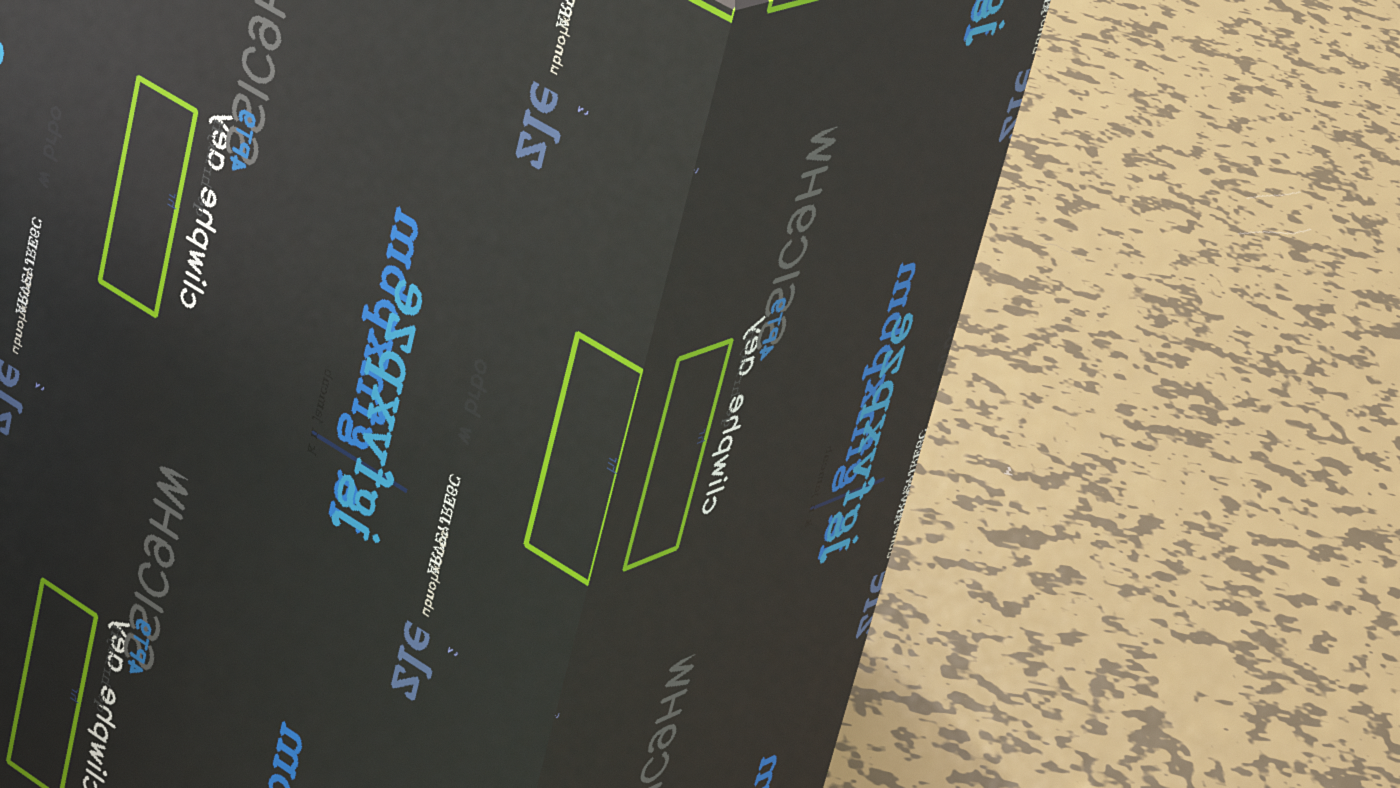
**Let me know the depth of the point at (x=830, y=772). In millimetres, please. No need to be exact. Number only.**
651

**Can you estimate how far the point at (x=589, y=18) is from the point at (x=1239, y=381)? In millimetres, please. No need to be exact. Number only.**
378

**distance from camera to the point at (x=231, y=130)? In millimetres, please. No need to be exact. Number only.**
484

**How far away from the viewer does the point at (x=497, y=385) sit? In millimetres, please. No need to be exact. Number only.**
469

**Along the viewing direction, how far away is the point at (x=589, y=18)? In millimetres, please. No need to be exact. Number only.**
449

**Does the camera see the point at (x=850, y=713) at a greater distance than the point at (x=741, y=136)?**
yes

